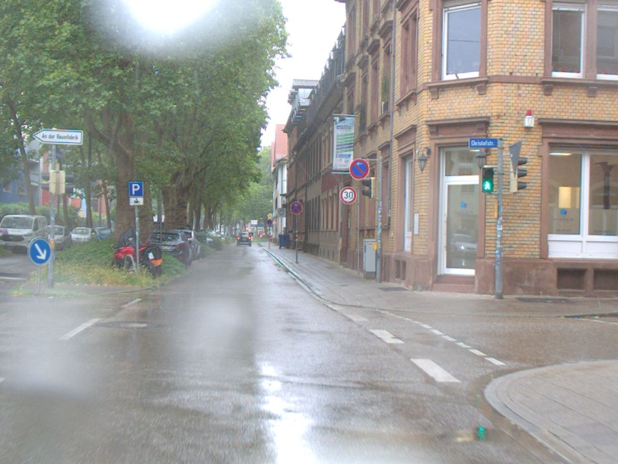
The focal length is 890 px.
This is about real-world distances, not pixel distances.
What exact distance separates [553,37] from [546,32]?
2.99 meters

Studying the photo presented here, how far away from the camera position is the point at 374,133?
3153 centimetres

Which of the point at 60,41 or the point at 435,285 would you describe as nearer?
the point at 435,285

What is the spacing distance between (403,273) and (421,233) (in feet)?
7.13

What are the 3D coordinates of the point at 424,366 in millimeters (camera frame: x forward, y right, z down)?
(10142, 1295, 1444)

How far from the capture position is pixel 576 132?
2137 cm

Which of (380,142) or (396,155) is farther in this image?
(380,142)

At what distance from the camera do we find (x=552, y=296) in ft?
68.6

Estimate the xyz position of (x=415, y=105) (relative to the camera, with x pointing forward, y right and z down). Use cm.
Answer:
(2347, 278, -314)

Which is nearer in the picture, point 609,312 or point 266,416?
point 266,416

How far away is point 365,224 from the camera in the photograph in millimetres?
32635

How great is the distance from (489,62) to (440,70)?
1.36 m

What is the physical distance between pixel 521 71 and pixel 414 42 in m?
3.90

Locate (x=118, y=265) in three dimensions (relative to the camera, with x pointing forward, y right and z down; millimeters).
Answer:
(28666, -6157, 1040)

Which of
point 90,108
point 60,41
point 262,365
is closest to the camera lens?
point 262,365

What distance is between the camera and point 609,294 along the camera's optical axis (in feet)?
70.2

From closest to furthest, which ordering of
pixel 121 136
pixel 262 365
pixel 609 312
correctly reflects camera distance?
pixel 262 365 < pixel 609 312 < pixel 121 136

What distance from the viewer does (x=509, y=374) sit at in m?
9.86

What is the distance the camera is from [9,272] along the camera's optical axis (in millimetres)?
21261

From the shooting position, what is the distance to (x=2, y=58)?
2834cm

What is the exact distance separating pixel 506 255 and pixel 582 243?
2022 millimetres

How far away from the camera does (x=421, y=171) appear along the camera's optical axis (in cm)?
2246

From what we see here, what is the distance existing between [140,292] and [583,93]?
473 inches
